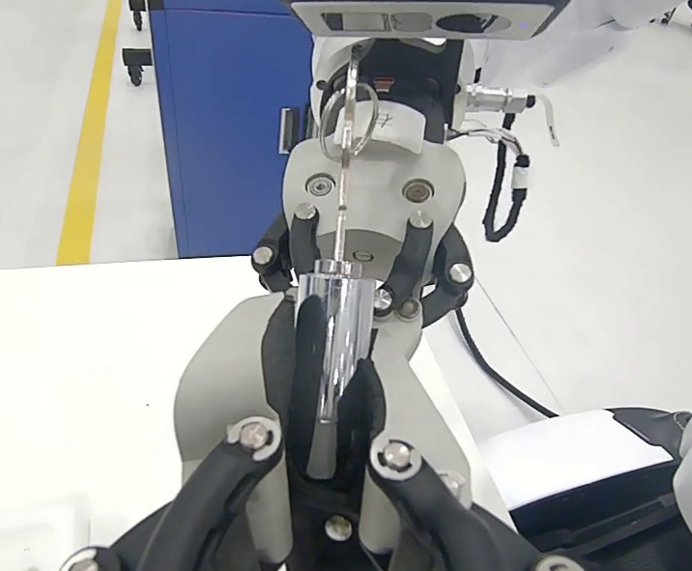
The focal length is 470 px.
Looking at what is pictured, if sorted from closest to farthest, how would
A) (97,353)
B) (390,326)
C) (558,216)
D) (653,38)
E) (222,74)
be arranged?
(390,326) < (97,353) < (222,74) < (558,216) < (653,38)

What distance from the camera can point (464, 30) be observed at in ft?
0.426

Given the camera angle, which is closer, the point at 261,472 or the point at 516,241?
the point at 261,472

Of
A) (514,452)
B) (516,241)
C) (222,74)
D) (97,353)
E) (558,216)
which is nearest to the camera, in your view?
(97,353)

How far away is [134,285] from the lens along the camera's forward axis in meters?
0.584

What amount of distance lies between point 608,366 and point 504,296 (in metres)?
0.400

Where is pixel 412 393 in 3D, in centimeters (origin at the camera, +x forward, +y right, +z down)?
(10.4, 1.5, 2.4)

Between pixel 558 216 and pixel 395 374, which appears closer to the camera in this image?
pixel 395 374

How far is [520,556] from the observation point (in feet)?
0.246

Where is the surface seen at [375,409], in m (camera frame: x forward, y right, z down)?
(0.100, 0.006, 0.027)

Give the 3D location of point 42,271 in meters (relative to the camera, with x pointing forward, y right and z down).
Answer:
(0.576, -0.393, -0.021)

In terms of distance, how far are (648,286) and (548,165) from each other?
2.873ft

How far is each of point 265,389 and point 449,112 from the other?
0.170m

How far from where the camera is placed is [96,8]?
307.2cm

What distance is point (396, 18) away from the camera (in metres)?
0.125

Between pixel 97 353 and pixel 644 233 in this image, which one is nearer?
pixel 97 353

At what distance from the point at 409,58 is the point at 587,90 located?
12.289ft

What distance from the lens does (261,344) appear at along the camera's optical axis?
10.2cm

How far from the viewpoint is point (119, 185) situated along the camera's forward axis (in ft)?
5.698

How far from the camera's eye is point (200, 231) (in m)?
1.235

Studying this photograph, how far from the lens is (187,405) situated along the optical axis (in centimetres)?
9.0

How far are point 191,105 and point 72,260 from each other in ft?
2.401

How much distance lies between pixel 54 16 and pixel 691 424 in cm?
370.9
